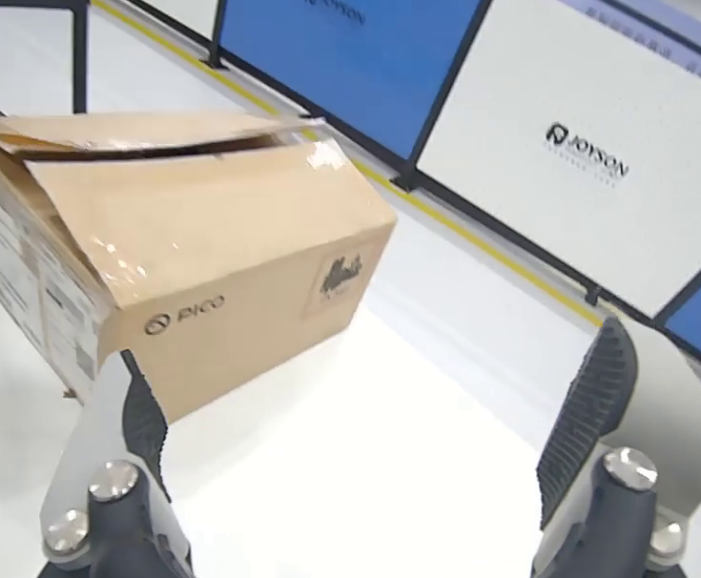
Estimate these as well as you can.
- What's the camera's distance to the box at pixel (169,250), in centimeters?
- That's 32.6cm.
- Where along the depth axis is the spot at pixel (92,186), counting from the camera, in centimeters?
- Its depth is about 34.0cm.
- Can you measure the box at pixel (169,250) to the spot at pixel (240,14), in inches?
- Just about 115.6in.
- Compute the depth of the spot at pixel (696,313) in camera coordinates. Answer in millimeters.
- Maybe 2077mm.
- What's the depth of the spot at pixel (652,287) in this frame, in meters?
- Around 2.149m.
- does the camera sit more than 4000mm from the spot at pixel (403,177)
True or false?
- False.
